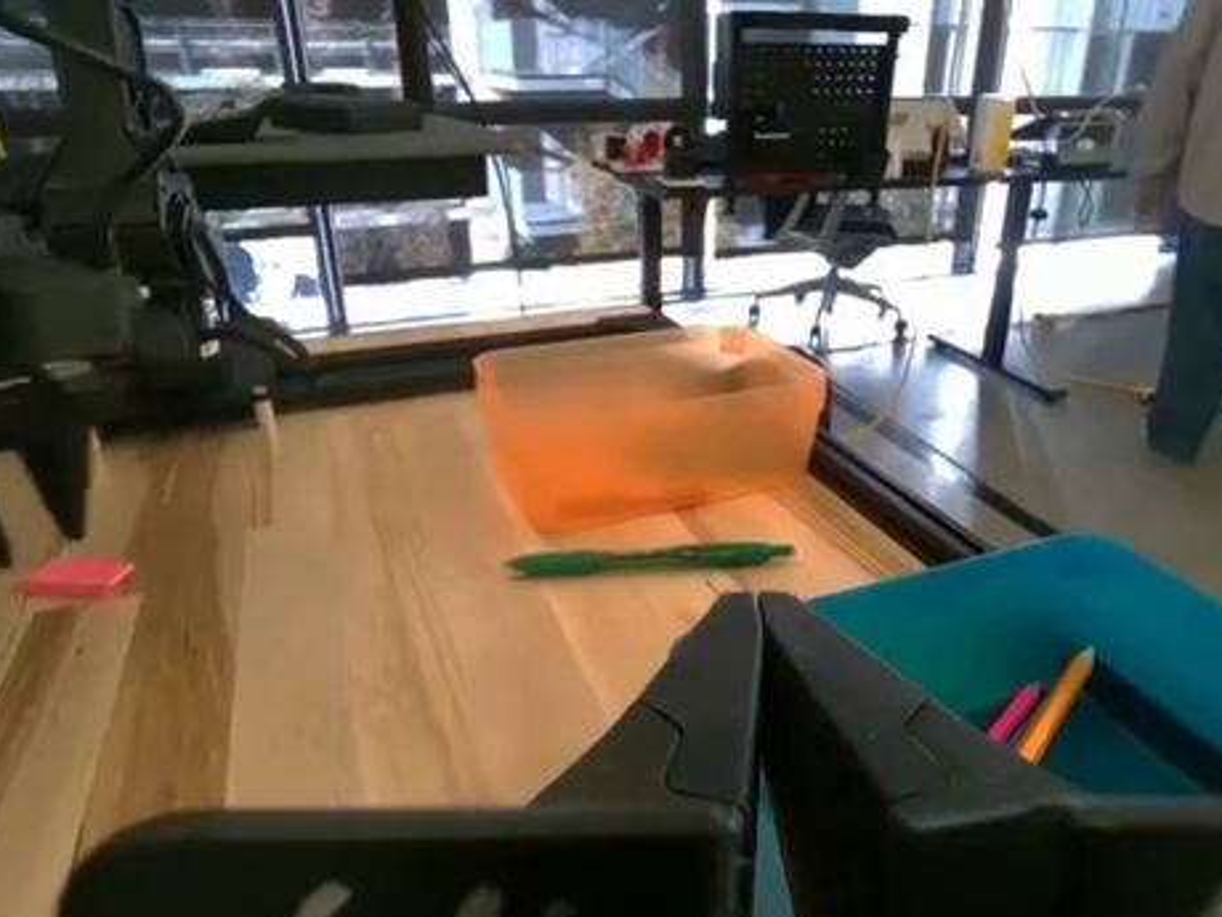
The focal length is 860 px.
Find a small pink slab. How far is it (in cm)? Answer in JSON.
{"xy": [78, 578], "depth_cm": 40.0}
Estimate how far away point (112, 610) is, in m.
0.39
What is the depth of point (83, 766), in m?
0.30
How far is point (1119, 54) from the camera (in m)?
4.00
